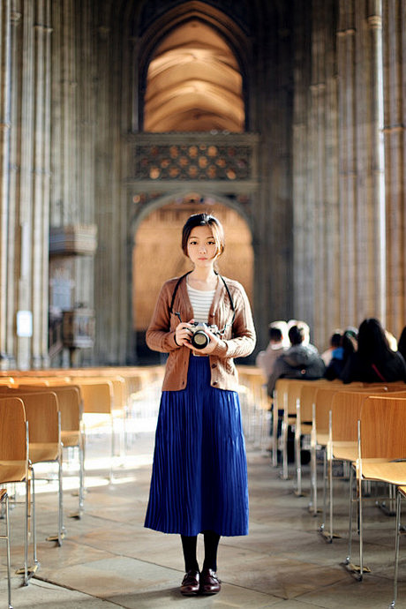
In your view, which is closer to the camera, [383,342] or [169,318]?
[169,318]

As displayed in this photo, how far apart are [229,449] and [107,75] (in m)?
24.8

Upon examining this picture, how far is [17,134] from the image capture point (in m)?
19.1

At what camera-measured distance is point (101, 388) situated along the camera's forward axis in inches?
274

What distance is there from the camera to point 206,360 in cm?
386

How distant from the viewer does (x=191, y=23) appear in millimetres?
30172

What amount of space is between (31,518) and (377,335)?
2.86m

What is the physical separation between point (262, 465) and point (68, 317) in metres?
12.2

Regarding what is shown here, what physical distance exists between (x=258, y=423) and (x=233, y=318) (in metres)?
9.40

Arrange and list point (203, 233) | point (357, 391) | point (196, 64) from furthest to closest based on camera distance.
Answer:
1. point (196, 64)
2. point (357, 391)
3. point (203, 233)

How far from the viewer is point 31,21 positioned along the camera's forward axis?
19.6m

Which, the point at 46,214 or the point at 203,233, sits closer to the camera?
the point at 203,233

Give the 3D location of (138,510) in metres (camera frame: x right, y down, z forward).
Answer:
(-0.48, 1.54, 5.94)

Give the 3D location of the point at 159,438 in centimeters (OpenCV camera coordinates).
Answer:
(-21, 65, 384)

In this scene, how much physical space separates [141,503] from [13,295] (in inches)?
543

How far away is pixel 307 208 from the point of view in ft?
84.3

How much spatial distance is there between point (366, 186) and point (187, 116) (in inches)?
1077

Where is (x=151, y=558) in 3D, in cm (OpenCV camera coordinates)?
(-29, 143, 448)

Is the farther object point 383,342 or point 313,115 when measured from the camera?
point 313,115

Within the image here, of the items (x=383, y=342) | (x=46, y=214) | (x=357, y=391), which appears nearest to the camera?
(x=357, y=391)

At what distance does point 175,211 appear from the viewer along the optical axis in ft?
118

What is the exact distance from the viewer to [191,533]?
145 inches

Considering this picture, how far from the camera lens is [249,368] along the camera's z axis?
17.8m
